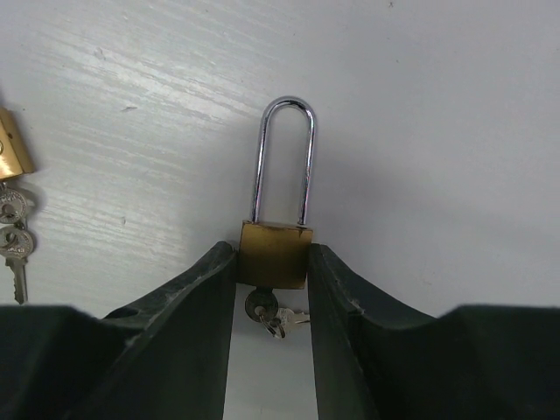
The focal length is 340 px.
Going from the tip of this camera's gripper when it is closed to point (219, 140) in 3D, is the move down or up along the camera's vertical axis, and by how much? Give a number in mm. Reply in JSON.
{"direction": "up", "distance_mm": 47}

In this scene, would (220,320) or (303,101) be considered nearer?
(220,320)

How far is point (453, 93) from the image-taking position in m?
0.157

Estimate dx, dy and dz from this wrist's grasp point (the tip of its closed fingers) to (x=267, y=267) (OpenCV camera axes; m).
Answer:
(-0.002, 0.007, 0.000)

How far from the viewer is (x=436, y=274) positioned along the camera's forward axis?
172 millimetres

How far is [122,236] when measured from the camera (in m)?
0.149

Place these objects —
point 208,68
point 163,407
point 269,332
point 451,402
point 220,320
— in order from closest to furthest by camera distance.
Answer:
1. point 451,402
2. point 163,407
3. point 220,320
4. point 208,68
5. point 269,332

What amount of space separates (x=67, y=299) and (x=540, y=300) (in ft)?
0.779

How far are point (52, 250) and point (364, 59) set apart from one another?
0.159 meters

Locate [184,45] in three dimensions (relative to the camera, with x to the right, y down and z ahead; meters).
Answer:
(-0.038, -0.066, 0.139)

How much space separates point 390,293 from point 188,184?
11.1 cm

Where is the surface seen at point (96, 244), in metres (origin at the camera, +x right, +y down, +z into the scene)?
(-0.079, 0.016, 0.148)

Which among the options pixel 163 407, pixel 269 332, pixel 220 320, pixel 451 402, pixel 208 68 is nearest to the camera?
pixel 451 402

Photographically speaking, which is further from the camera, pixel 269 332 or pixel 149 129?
pixel 269 332

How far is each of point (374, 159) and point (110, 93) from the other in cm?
11.6

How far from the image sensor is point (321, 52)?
146mm

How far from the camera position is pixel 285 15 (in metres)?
0.142

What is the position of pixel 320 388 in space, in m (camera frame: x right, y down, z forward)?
(0.013, 0.055, 0.105)

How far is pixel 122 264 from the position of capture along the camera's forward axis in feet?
0.497

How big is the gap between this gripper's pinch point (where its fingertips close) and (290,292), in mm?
26

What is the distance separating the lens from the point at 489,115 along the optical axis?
161mm

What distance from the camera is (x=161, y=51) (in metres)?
0.138

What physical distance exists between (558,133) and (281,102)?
0.139 m

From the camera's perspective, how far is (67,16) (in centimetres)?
13.2

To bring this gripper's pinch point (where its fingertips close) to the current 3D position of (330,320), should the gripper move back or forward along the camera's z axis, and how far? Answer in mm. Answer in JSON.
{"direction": "back", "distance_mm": 62}

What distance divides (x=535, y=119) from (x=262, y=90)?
0.133m

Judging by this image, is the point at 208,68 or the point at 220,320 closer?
the point at 220,320
